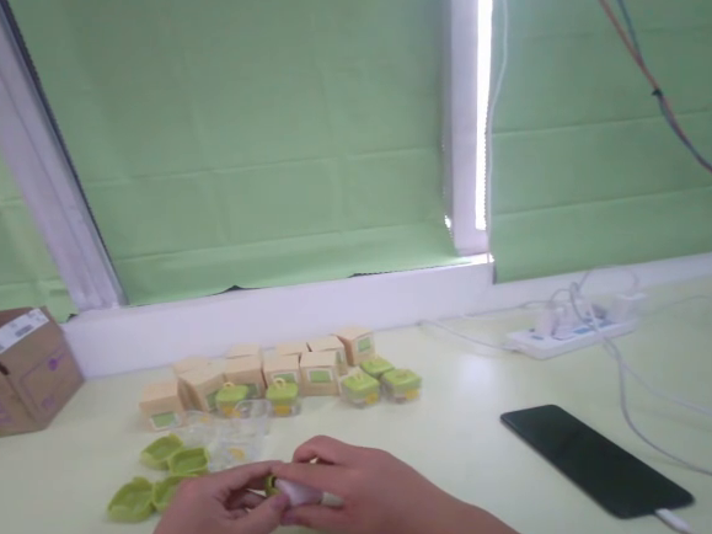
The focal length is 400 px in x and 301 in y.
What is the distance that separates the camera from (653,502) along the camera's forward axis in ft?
1.199

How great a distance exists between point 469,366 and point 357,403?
0.217 m

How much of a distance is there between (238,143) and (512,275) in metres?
0.633

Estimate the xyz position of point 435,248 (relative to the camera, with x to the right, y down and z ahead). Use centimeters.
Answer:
(16.3, -4.7, 89.4)

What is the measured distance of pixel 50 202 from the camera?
25.34 inches

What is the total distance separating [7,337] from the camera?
50.9 cm

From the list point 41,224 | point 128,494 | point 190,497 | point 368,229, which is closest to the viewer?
point 190,497

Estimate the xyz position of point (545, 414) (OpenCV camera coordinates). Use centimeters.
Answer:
(22.3, 23.4, 49.6)

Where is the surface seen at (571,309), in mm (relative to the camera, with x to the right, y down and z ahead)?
(336, 93, 692)

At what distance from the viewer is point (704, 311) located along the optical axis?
74.6 cm

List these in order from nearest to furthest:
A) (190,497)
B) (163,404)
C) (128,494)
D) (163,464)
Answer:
(190,497) → (128,494) → (163,464) → (163,404)

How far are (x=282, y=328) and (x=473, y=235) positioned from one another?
0.473 meters

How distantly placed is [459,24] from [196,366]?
0.877 m

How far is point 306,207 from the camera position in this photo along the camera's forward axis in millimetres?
823

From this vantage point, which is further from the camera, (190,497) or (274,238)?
(274,238)

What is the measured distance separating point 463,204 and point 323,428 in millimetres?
645

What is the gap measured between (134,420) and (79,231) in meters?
0.451

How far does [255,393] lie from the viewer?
0.556 meters

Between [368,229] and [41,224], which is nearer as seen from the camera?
[41,224]

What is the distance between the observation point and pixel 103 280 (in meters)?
0.702

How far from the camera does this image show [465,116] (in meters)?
0.830

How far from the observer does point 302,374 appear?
554 millimetres

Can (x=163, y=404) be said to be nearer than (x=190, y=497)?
No
